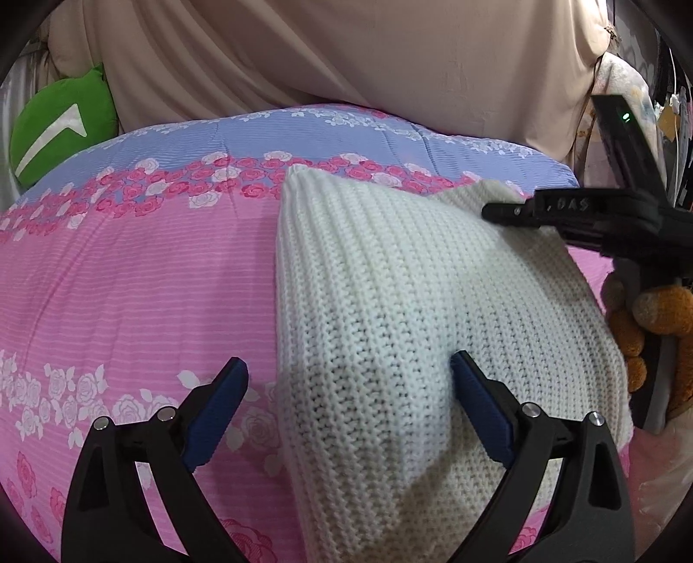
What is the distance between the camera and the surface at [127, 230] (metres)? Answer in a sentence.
The surface at [127, 230] sits 0.20m from the camera.
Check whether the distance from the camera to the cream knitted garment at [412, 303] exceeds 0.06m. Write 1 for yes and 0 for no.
1
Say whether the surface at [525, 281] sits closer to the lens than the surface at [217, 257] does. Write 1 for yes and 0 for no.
1
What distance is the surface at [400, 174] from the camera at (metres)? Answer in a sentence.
The surface at [400, 174] sits 0.33m from the camera.
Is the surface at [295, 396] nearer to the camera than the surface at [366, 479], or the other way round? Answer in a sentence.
Comparing the surface at [366, 479] and the surface at [295, 396], the smaller distance from the camera belongs to the surface at [366, 479].
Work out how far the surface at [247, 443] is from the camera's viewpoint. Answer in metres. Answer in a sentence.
The surface at [247, 443] sits 0.12m from the camera.
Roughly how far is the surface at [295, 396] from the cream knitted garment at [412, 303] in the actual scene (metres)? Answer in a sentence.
The cream knitted garment at [412, 303] lies at a distance from the surface at [295, 396] of about 0.06m.
